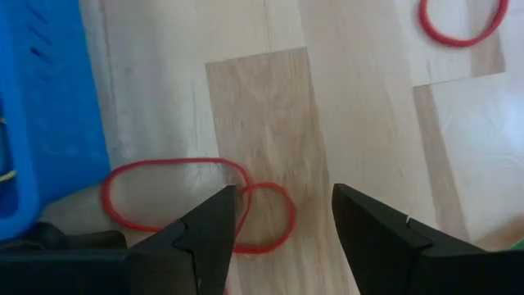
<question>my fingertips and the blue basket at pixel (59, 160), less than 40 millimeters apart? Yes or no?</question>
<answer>no</answer>
